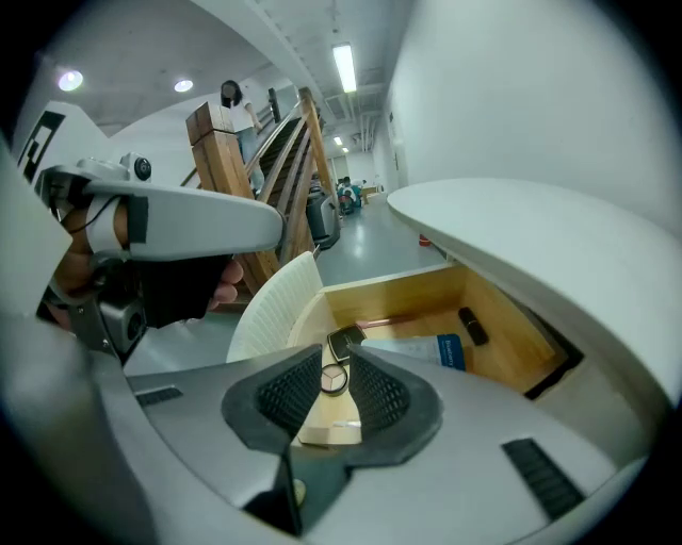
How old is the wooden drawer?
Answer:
Can't tell from the photo.
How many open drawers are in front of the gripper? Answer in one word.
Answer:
One
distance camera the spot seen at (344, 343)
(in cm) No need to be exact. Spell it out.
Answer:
Twenty-seven centimetres
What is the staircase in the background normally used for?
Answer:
Walking between floors.
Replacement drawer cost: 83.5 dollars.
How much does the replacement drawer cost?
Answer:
The replacement drawer costs 83.5 dollars.
